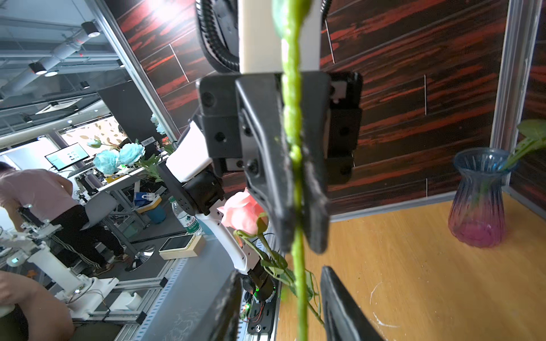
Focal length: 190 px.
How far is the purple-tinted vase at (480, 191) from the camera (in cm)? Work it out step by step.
Real size ≈ 23.4 cm
Endpoints: (474, 245), (485, 147)
Size in pixels = √((485 − 474)² + (245 − 147)²) = 99 px
Depth = focal length × real size / size in pixels = 190 × 23.4 / 99 = 44.9 cm
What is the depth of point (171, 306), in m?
0.691
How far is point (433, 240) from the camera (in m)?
0.542
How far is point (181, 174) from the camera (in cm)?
37.7
